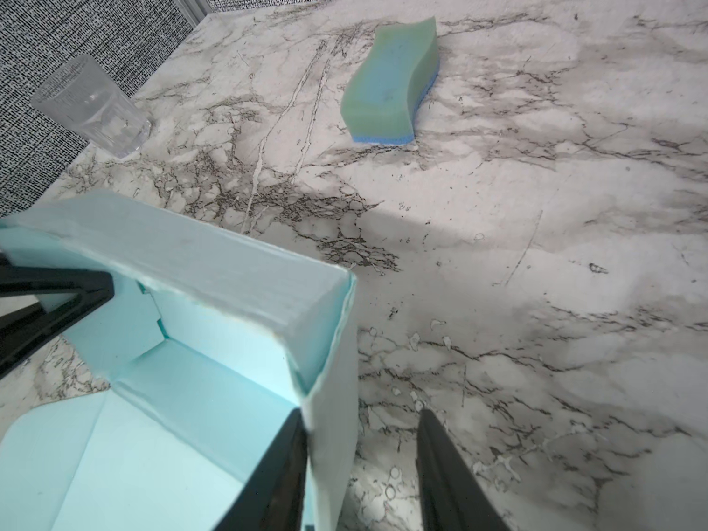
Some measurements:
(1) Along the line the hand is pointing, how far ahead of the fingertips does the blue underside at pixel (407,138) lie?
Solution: About 20.5 cm, forward only.
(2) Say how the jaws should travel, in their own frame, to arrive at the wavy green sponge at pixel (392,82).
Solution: In the end effector's own frame, reaching the wavy green sponge at pixel (392,82) takes a move of 2.6 cm to the right, 8.6 cm up and 22.1 cm forward.
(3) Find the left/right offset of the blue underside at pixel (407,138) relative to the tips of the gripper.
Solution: Roughly 3.8 cm to the right for the blue underside at pixel (407,138).
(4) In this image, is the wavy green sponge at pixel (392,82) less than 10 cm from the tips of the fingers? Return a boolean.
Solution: False
